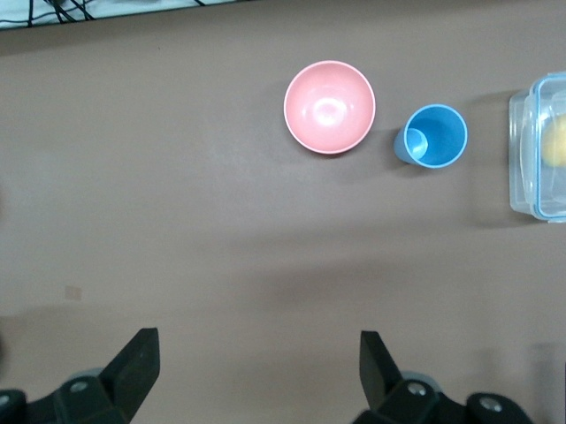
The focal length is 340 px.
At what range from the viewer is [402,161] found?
1.836ft

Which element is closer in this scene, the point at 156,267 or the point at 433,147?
the point at 433,147

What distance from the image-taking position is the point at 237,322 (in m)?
0.594

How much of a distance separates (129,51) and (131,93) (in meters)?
0.068

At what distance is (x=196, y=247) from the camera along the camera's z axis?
588 mm

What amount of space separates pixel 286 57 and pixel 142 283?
1.498ft

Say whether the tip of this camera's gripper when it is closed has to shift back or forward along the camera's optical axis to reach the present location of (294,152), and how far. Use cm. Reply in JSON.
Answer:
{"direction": "forward", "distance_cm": 40.4}

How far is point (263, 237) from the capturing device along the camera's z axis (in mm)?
581

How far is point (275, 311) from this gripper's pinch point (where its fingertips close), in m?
0.440

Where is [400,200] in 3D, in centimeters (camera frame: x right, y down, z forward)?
(19.0, -2.2, 56.6)

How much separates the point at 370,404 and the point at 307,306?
1.529 feet

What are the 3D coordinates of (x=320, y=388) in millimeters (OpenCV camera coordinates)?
(62, 307, 597)

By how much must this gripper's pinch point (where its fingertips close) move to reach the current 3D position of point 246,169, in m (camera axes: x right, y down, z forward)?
(-0.054, -0.134, 0.410)

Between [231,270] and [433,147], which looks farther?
[231,270]

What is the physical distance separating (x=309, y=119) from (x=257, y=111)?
87 millimetres

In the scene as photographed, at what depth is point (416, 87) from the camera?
0.550 meters

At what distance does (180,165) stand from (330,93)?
27.4cm

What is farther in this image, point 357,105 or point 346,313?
point 346,313

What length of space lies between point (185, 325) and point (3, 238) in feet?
1.180

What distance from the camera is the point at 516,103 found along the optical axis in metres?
0.530

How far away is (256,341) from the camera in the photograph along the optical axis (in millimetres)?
595

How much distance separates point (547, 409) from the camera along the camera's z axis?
1.906 feet

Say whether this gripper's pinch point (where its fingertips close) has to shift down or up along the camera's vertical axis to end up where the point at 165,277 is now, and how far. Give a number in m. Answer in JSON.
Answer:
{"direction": "down", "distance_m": 0.053}

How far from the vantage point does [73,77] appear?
57.6cm

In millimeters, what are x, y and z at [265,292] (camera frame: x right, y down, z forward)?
(-33, 136, 588)
